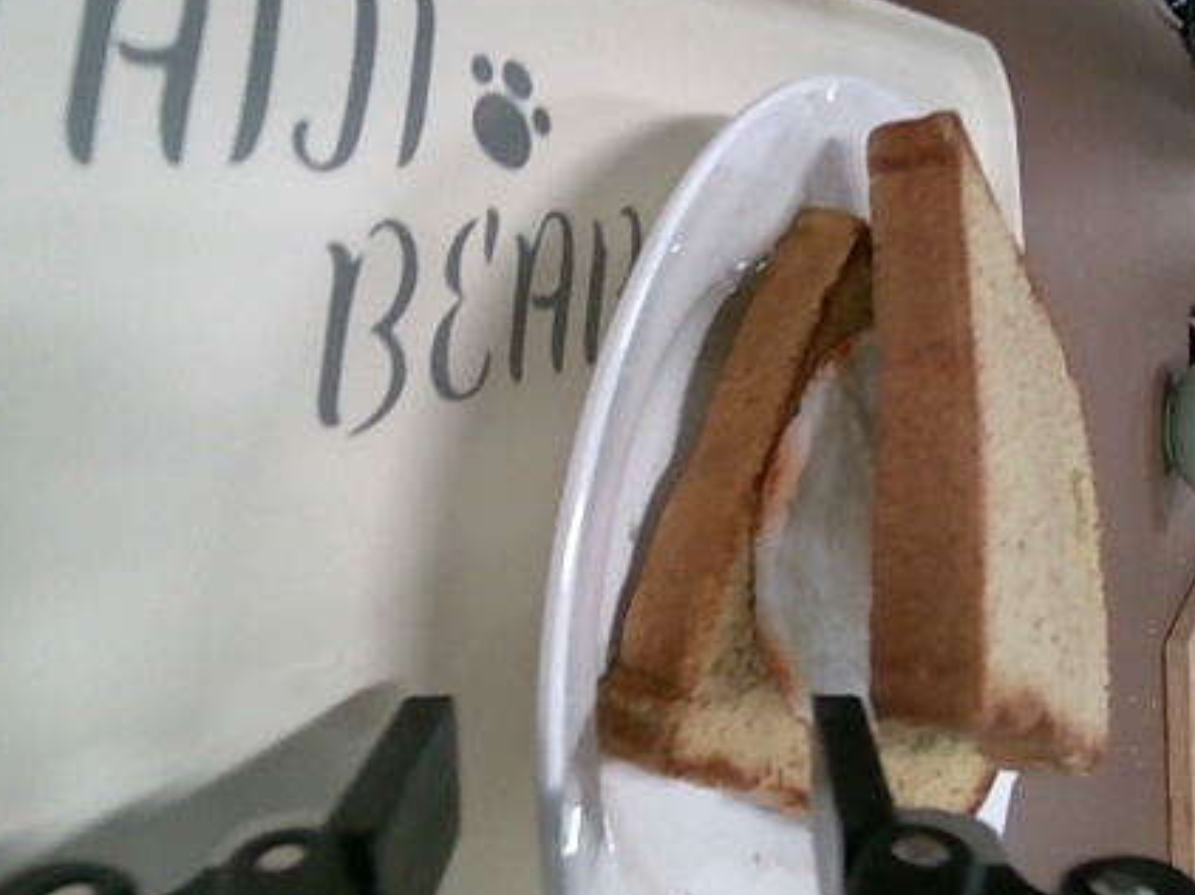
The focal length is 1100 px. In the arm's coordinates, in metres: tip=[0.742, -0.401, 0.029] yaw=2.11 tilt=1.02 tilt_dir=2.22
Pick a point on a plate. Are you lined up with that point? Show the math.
Plate: pixel (584, 621)
Spot straight below the gripper: (580, 739)
Error right in the picture ≈ 0.006 m
Error up in the picture ≈ 0.016 m
Picture right, in the arm's axes = (cos(yaw), sin(yaw)) = (cos(2.11), sin(2.11)) = (-0.513, 0.858)
Picture up, in the arm's axes = (-sin(yaw), cos(yaw)) = (-0.858, -0.513)
Move = error right · picture right + error up · picture up = 0.006 · (-0.513, 0.858) + 0.016 · (-0.858, -0.513) = (-0.017, -0.003) m
Target = tip + move = (0.742, -0.401) + (-0.017, -0.003) = (0.725, -0.404) m
Distance to move = √((-0.017)² + (-0.003)²) = 0.017 m
Lined up (within 0.02 m)? 0.017 < 0.02, so yes
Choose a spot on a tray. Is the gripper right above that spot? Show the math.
Tray: pixel (123, 494)
Spot straight below the gripper: (580, 739)
Error right in the picture ≈ -0.058 m
Error up in the picture ≈ 0.044 m
Picture right, in the arm's axes = (cos(yaw), sin(yaw)) = (cos(2.11), sin(2.11)) = (-0.513, 0.858)
Picture up, in the arm's axes = (-sin(yaw), cos(yaw)) = (-0.858, -0.513)
Move = error right · picture right + error up · picture up = -0.058 · (-0.513, 0.858) + 0.044 · (-0.858, -0.513) = (-0.008, -0.072) m
Target = tip + move = (0.742, -0.401) + (-0.008, -0.072) = (0.734, -0.473) m
Distance to move = √((-0.008)² + (-0.072)²) = 0.072 m
Lined up (within 0.02 m)? 0.072 ≥ 0.02, so no
